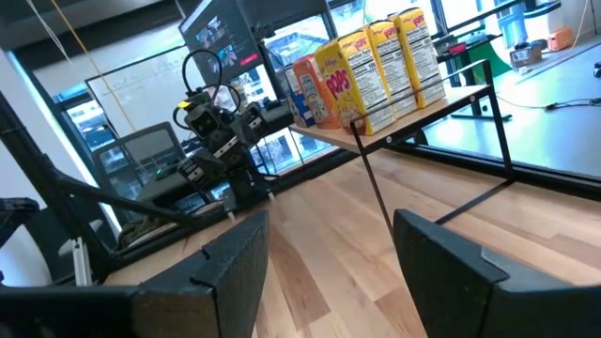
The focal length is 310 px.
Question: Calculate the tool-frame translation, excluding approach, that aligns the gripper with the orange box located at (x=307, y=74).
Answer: Left: 0.010m, up: 0.025m.

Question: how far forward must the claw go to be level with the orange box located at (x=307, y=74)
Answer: Approximately 0.436m.

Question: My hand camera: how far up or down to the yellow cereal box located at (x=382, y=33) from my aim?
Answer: Up: 0.081m.

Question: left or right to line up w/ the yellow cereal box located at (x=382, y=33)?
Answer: Right.

